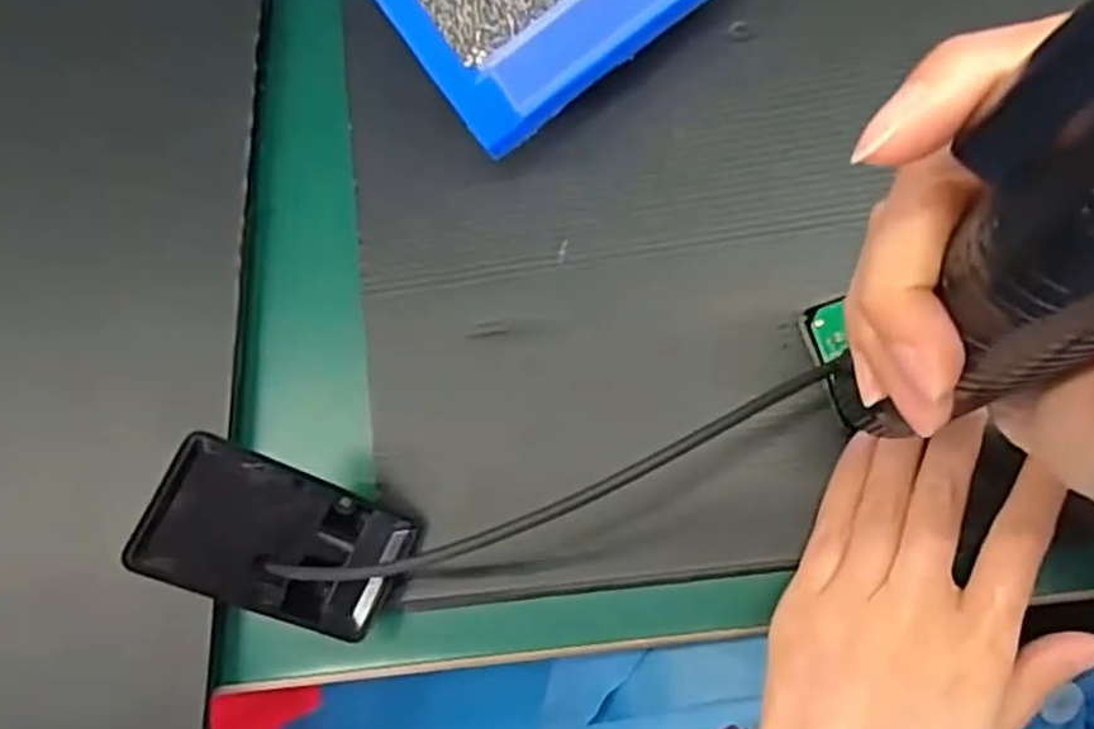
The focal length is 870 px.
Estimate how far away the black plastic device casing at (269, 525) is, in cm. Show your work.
Edges: (150, 500), (389, 597)
Real size ≈ 8.8 cm
Apparent size = sqrt((389 - 150)^2 + (597 - 500)^2) = 258 px
Distance = focal length * real size / apparent size = 870 * 8.8 / 258 = 29.7 cm
